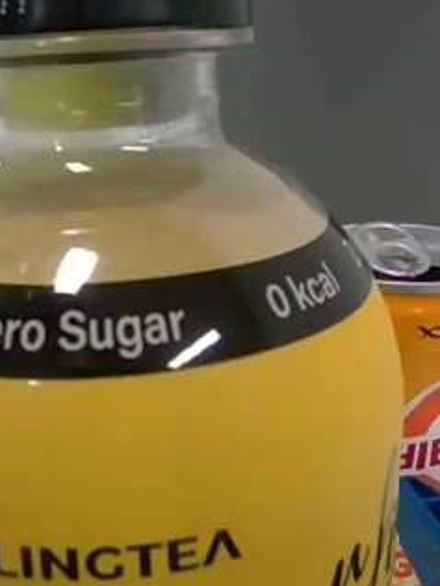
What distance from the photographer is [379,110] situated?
0.295 m

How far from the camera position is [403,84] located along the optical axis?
0.951 feet

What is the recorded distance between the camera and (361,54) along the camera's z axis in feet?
0.936

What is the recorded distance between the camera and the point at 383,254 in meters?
0.185

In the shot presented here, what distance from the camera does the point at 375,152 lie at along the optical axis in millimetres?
303

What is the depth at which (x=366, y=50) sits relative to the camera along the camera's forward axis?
0.933ft

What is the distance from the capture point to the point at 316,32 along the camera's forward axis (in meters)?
0.285

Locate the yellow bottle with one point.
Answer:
(106, 444)
